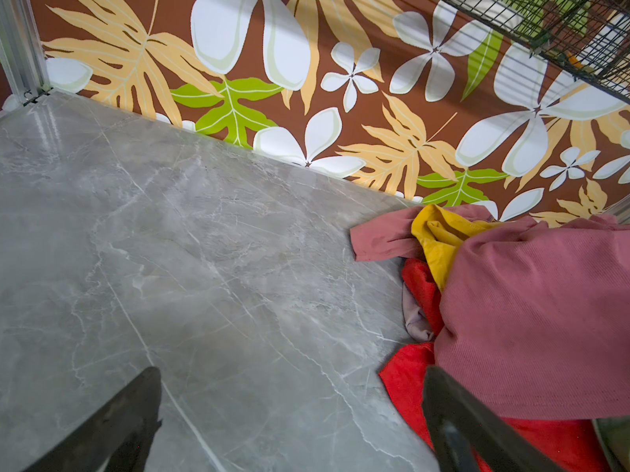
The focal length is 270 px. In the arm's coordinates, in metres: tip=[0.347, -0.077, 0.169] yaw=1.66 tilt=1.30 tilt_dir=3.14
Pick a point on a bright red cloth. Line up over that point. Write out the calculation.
Bright red cloth: pixel (405, 384)
Going straight down, the gripper lands at: (218, 464)
Error right in the picture ~ 0.181 m
Error up in the picture ~ 0.068 m
Picture right, in the arm's axes = (cos(yaw), sin(yaw)) = (cos(1.66), sin(1.66)) = (-0.089, 0.996)
Picture up, in the arm's axes = (-sin(yaw), cos(yaw)) = (-0.996, -0.089)
Move = error right * picture right + error up * picture up = 0.181 * (-0.089, 0.996) + 0.068 * (-0.996, -0.089) = (-0.084, 0.174) m
New position = tip + move = (0.347, -0.077) + (-0.084, 0.174) = (0.263, 0.097) m
Length of the move = sqrt((-0.084)**2 + 0.174**2) = 0.193 m
Lined up before the move (within 0.02 m)? 0.193 >= 0.02, so no
